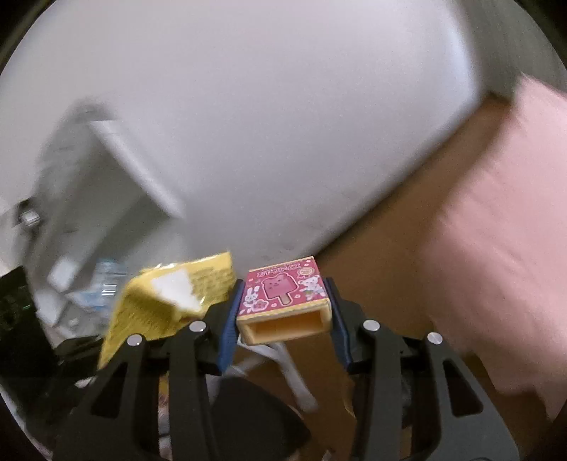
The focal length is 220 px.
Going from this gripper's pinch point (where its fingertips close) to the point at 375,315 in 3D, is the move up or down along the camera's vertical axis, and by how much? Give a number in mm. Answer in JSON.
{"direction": "down", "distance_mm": 276}

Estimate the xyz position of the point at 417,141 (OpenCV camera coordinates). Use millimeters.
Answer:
(769, -545, 1036)

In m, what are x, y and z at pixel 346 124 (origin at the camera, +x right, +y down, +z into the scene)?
(0.245, -0.450, 0.796)

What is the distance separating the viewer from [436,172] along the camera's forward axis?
3.389 ft

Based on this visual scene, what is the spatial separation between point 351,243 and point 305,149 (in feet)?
1.659

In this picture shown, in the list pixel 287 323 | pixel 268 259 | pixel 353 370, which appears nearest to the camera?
pixel 353 370

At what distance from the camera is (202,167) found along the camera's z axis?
0.640m

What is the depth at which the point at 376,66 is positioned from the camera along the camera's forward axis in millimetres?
695

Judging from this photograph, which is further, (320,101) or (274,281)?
(320,101)

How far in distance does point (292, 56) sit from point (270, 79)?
122mm

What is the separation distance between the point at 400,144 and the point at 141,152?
1.160m

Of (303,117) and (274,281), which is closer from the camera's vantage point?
(274,281)

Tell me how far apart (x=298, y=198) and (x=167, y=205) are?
506 mm

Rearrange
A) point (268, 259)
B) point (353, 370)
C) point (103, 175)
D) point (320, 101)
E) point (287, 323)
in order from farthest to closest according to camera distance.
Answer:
point (268, 259) > point (320, 101) > point (103, 175) > point (287, 323) > point (353, 370)

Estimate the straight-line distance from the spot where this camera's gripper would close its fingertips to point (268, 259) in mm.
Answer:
849

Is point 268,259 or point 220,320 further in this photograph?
point 268,259

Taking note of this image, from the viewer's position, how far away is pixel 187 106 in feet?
1.710

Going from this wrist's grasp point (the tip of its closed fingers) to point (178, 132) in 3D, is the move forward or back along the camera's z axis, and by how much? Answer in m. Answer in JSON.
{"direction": "forward", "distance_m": 0.418}

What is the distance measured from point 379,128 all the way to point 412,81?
0.391m

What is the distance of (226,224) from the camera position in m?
0.789

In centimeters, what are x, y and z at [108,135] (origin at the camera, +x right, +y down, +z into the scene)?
(-47.3, -26.3, 39.9)

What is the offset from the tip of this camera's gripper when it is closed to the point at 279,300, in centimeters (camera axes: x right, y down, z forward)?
(-0.4, -0.6, -2.9)

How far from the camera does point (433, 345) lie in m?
0.061

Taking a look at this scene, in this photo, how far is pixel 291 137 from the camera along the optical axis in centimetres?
72.7

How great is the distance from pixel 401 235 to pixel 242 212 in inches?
28.13

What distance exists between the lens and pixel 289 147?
2.444 ft

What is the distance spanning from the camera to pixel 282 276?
120mm
